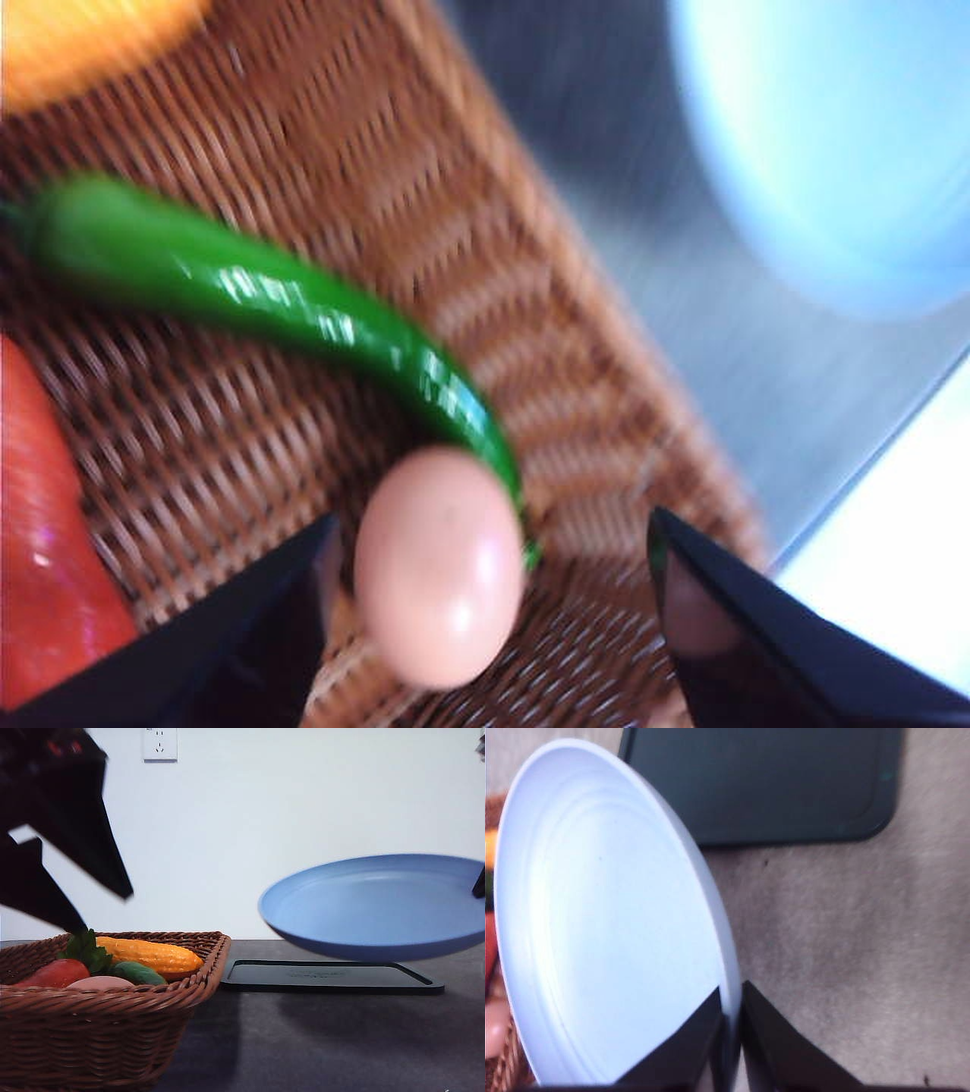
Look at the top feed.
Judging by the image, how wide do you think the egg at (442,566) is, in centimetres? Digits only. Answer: 4.4
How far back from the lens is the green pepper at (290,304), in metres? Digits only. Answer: 0.174
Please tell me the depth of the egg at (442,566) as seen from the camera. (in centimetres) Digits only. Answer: 16.6
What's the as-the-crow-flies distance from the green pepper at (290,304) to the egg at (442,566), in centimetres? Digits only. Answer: 7.5
